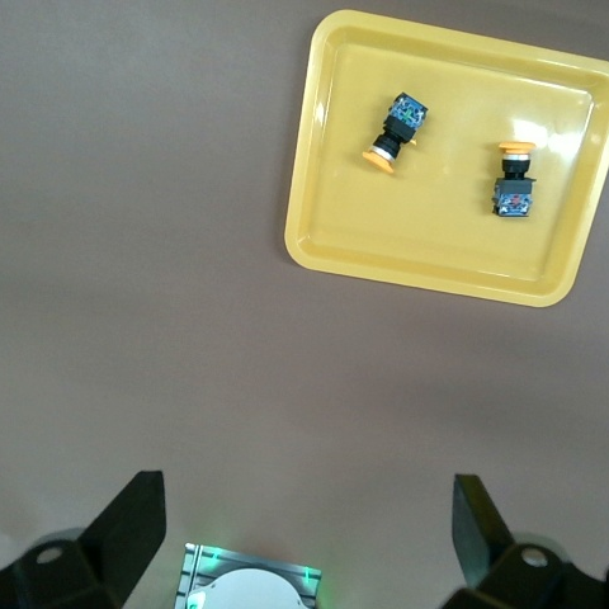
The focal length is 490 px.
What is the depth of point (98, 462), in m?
0.651
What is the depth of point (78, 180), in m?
0.550
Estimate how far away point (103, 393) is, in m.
0.623
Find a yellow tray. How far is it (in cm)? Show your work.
Location: (306, 166)
Edges: (298, 133), (600, 191)
Size in pixels = sqrt((600 - 298)**2 + (191 - 133)**2) = 308 px
Real size ~ 33.6 cm
Distance = focal length * real size / size in pixels = 490 * 33.6 / 308 = 53.5 cm
